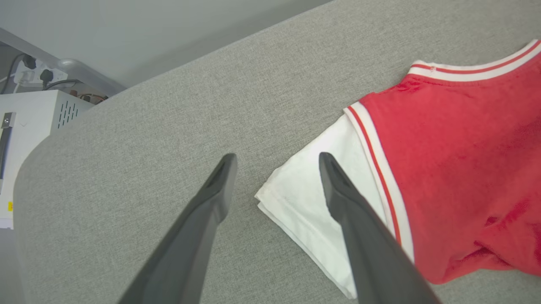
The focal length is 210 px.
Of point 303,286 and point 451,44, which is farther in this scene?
point 451,44

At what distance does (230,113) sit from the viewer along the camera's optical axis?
0.210m

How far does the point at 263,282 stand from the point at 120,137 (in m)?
0.208

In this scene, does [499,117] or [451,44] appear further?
[451,44]

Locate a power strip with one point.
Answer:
[31, 71]

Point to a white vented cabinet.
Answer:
[37,110]

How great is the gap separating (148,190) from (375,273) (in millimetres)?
211

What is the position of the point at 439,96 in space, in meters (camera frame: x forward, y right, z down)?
(0.185, 0.155, -0.045)

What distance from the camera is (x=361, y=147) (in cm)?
18.2

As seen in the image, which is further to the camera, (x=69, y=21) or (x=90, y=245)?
(x=69, y=21)

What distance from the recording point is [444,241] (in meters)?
0.157

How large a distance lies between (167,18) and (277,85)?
0.315 m

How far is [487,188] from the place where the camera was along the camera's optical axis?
161 millimetres

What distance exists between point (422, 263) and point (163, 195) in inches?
9.13

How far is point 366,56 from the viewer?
0.685ft

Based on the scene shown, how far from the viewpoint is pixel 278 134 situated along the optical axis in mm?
202

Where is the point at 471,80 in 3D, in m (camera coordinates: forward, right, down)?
(0.186, 0.189, -0.061)

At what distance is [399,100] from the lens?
18.7 cm

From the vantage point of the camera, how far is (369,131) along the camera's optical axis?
0.182 m
